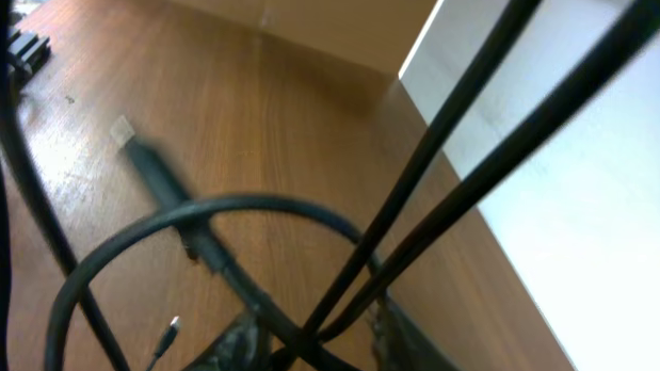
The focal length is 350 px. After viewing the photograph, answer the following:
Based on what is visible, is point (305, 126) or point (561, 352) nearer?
point (561, 352)

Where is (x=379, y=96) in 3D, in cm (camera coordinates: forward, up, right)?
(86.8, 22.3, 12.3)

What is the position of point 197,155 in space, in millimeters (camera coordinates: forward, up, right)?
(476, 42, -183)

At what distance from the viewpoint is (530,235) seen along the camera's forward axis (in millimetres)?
566

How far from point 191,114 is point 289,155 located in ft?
0.535

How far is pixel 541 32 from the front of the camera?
2.016 ft

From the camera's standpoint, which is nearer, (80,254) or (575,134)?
(80,254)

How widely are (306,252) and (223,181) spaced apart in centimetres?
14.6

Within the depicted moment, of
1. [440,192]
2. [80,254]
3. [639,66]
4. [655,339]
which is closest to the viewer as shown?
[80,254]

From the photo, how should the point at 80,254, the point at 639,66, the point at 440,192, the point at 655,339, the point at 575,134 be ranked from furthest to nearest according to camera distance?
the point at 440,192 > the point at 575,134 > the point at 639,66 > the point at 655,339 > the point at 80,254

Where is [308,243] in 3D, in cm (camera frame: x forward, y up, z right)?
(44.1, -7.4, -2.7)

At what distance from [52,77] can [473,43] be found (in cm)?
78.0

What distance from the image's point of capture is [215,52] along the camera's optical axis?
701 mm

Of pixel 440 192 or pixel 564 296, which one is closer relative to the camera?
pixel 564 296

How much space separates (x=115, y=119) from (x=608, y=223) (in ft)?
2.234

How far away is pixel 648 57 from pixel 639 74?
2.2 cm

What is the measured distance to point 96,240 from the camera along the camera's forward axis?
0.338m

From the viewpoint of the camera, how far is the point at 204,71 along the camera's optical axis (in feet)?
2.070

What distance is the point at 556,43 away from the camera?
583 mm

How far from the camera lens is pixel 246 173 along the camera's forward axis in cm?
48.9

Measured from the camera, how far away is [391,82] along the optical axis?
970 mm

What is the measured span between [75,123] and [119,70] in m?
0.149

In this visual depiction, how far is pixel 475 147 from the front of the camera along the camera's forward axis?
0.711 metres
